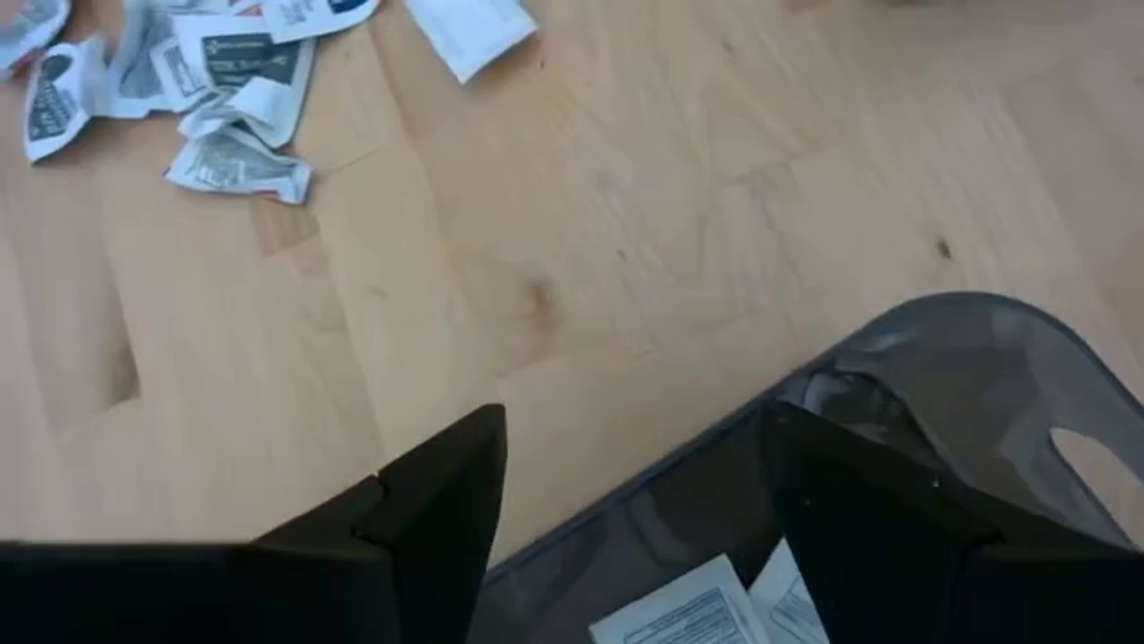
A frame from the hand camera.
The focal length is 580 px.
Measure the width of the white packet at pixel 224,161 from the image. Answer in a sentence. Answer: It measures about 2.4 centimeters.
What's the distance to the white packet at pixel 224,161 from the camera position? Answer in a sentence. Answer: The camera is 23.0 centimeters from the white packet at pixel 224,161.
